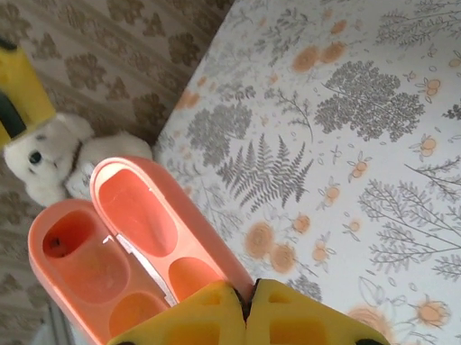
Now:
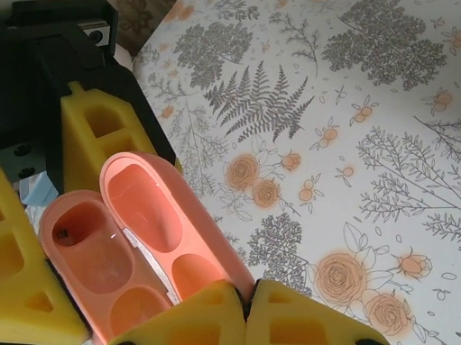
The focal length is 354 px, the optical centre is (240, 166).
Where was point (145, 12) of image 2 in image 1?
[159, 105]
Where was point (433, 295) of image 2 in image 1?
[457, 343]
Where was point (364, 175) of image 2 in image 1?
[369, 227]
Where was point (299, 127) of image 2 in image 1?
[303, 190]
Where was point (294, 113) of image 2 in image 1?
[298, 178]
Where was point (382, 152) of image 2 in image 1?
[383, 203]
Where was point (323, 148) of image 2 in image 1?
[328, 207]
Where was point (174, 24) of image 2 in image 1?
[184, 112]
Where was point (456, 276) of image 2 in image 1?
out of view
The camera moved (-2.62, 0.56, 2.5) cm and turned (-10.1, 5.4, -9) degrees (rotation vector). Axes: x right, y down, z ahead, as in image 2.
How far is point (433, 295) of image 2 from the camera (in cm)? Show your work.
In image 1: (457, 343)
Lens distortion: small
Without the rotation = (457, 343) rotated by (10.1, -5.4, 9) degrees = (378, 290)
Disparity in x = 378 - 433 = -55 px
Pixels from centre = 378 - 240 = 138 px
Depth = (focal length * move right - pixels from centre * move ahead) / disparity = (354 * (-2.62) - 138 * 2.5) / (-55) = (-927.48 - 345) / (-55) = -1272.48 / (-55) = 23.1 cm
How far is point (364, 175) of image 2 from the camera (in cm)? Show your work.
In image 1: (369, 227)
Lens distortion: small
Without the rotation = (369, 227) rotated by (10.1, -5.4, 9) degrees = (325, 179)
Disparity in x = 325 - 364 = -39 px
Pixels from centre = 325 - 240 = 85 px
Depth = (focal length * move right - pixels from centre * move ahead) / disparity = (354 * (-2.62) - 85 * 2.5) / (-39) = (-927.48 - 212.5) / (-39) = -1139.98 / (-39) = 29.2 cm
